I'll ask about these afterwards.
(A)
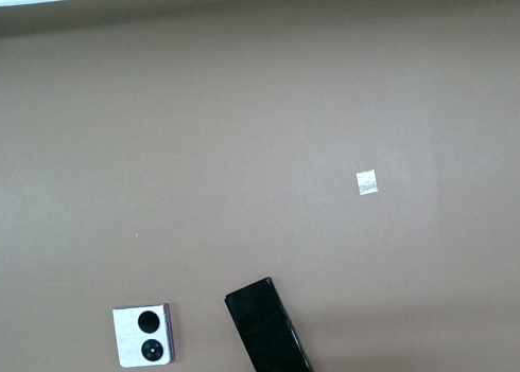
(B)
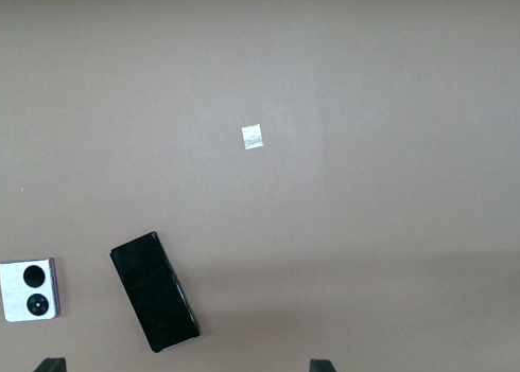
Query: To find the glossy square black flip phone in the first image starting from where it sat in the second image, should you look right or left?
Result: right
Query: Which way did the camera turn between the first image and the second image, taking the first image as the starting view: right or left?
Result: right
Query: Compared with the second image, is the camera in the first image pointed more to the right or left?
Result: left
